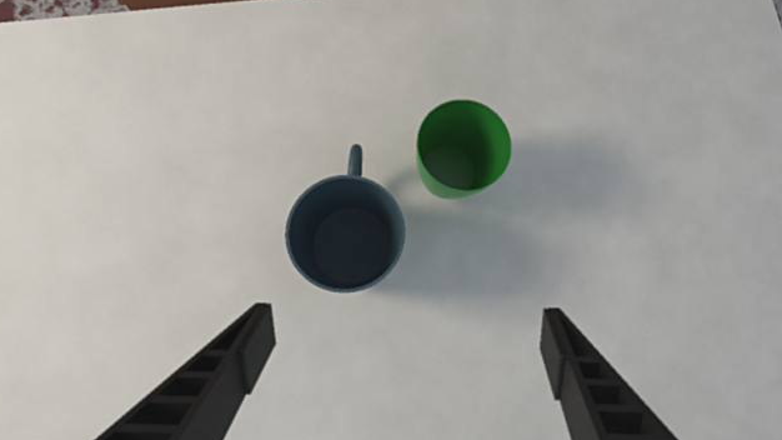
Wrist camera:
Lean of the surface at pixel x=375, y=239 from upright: 90°
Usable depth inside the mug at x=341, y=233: 10.4 cm
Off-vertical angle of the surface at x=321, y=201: 3°
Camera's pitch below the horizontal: 81°
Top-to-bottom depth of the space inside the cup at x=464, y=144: 9.8 cm
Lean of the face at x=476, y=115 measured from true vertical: 5°
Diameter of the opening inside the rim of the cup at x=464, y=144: 8.1 cm
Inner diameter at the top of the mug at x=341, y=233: 8.9 cm
